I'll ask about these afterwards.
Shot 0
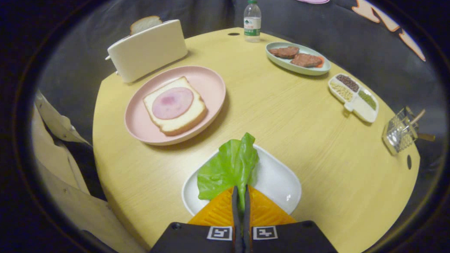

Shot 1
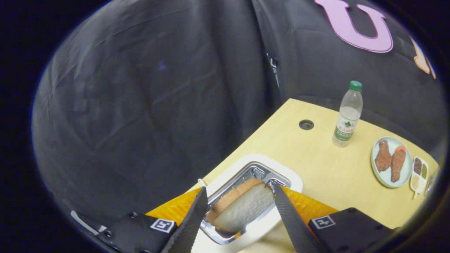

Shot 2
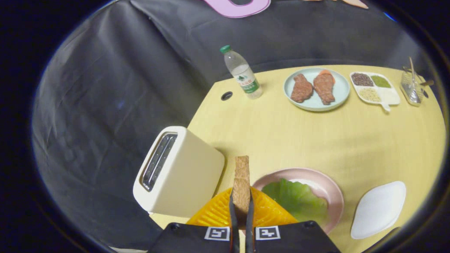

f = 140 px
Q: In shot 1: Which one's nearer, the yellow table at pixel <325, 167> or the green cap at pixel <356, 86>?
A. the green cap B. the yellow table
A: A
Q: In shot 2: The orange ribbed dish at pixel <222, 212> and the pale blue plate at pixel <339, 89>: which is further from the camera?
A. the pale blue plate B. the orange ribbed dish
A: A
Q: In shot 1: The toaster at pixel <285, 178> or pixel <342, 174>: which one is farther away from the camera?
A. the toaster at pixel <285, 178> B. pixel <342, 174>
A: B
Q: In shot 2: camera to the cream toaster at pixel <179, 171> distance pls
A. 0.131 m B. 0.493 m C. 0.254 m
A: C
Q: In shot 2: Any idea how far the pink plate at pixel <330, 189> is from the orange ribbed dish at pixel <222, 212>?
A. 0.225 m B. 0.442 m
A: A
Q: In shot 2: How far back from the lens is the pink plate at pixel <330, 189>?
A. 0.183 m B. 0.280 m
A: A
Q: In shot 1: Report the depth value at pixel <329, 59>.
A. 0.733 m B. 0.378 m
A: B
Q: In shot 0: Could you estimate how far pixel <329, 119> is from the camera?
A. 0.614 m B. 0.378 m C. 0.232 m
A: C
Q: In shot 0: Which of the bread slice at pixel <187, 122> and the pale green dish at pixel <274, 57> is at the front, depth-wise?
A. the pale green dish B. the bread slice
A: B
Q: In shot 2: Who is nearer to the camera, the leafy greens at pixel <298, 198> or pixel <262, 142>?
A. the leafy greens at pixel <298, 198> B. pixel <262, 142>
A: A
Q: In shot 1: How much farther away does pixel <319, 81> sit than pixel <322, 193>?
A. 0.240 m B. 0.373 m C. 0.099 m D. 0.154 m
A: A
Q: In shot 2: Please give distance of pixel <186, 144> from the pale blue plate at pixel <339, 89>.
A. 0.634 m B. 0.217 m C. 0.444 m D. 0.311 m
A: C
